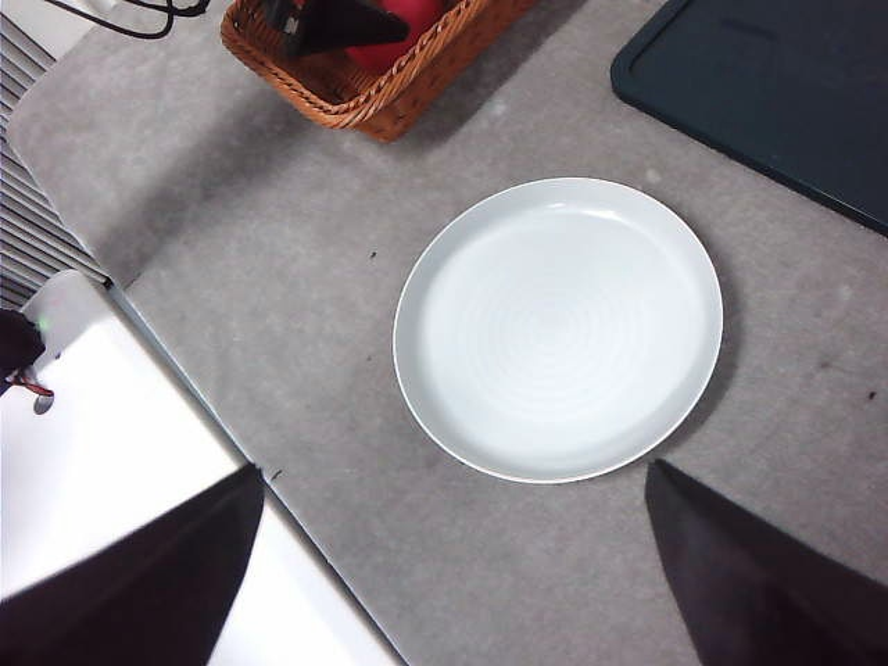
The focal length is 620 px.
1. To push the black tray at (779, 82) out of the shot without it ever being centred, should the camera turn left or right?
left
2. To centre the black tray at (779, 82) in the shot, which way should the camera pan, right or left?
right
